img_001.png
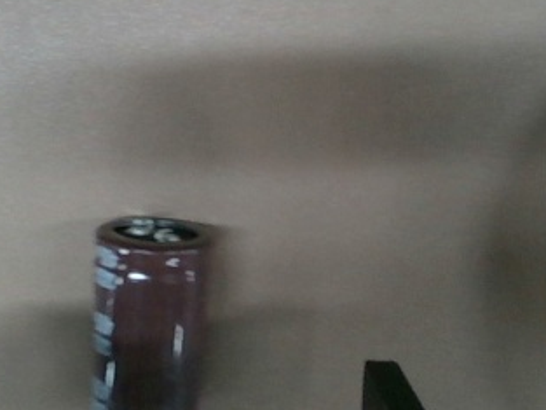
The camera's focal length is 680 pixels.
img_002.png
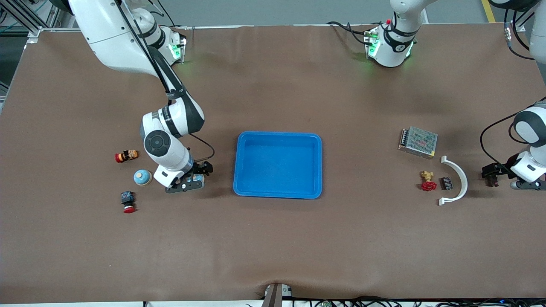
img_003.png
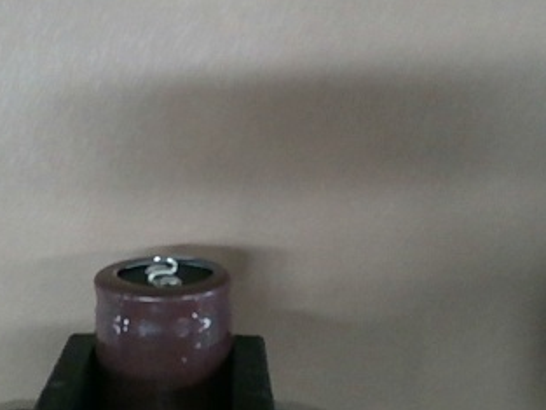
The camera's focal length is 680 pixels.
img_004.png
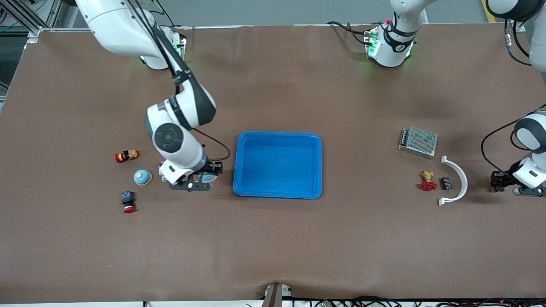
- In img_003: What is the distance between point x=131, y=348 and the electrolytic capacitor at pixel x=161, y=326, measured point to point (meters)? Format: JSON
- {"answer_m": 0.008}
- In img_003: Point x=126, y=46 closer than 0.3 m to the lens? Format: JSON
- {"answer": true}
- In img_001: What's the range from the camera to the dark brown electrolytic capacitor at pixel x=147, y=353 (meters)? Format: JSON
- {"answer_m": 0.169}
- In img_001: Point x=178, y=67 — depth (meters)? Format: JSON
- {"answer_m": 0.177}
